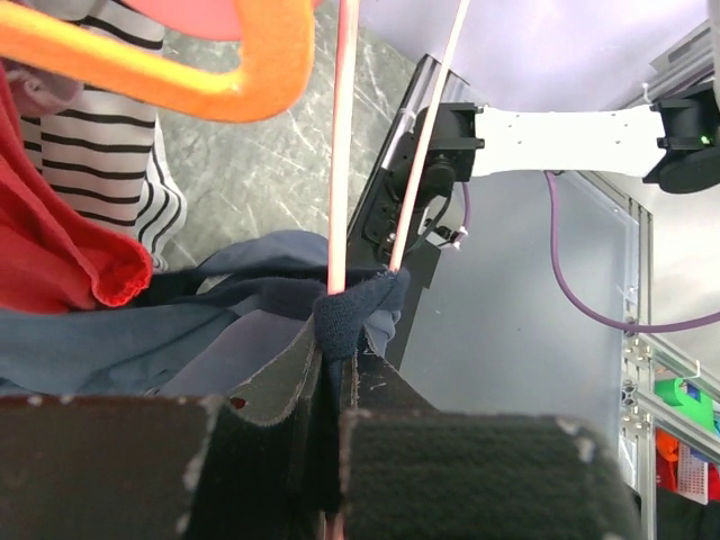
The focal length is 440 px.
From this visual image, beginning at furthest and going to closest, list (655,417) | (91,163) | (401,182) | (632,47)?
(655,417)
(632,47)
(401,182)
(91,163)

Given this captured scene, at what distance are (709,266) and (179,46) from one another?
1.142 m

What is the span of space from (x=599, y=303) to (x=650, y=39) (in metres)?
0.402

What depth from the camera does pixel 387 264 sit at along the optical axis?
560 millimetres

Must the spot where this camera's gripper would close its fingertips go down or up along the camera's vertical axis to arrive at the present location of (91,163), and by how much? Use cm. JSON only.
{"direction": "up", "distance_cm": 9.4}

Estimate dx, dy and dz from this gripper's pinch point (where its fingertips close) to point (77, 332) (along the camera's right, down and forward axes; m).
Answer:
(-0.194, 0.025, 0.161)

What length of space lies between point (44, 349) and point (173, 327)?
0.085 metres

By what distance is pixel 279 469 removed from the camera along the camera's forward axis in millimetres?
52

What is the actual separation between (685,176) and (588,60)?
1.055ft

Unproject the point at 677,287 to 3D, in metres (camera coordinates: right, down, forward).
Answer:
(0.788, 0.036, 1.074)

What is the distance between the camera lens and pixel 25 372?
11.67 inches

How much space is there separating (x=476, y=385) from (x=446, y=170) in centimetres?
27.3

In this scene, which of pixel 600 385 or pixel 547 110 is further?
pixel 547 110

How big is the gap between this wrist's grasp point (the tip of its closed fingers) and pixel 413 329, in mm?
405

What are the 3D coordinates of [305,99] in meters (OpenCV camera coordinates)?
(-0.071, -0.233, 0.591)

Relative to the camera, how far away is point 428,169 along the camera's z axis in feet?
1.621

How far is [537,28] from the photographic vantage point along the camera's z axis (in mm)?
654

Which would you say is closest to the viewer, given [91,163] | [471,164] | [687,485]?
[91,163]

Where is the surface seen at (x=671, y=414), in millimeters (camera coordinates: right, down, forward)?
(517, 234, 720)

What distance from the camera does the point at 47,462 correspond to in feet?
0.102

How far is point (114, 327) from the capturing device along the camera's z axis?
32.0 cm

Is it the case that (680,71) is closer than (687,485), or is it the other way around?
(680,71)

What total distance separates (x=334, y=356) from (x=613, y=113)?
1.607 ft

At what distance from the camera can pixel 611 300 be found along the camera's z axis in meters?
0.757

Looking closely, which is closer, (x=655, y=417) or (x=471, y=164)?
(x=471, y=164)

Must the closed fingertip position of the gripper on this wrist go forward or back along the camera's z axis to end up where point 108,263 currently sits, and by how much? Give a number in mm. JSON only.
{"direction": "forward", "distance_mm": 103}

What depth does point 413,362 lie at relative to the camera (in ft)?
1.733
